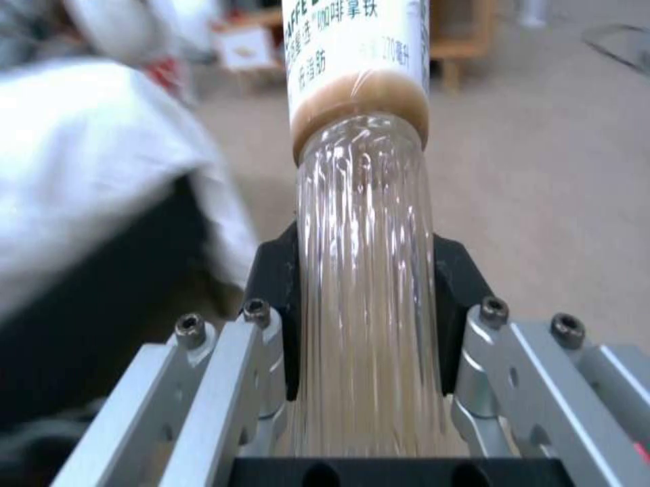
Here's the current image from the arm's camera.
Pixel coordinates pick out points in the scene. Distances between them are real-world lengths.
- distance from the spot at pixel (221, 253) to the spot at pixel (277, 166): 0.68 m
- farther from camera (the spot at pixel (600, 101) vs the spot at pixel (553, 256)): the spot at pixel (600, 101)
- distance from camera to the spot at pixel (592, 51): 1.49 m
- depth to the spot at pixel (221, 253): 0.84 m
- the spot at pixel (590, 117)–the spot at pixel (553, 256) distance: 0.64 m
- camera depth of the spot at pixel (604, 220): 0.82 m
- viewer distance to the spot at pixel (590, 117): 1.15 m
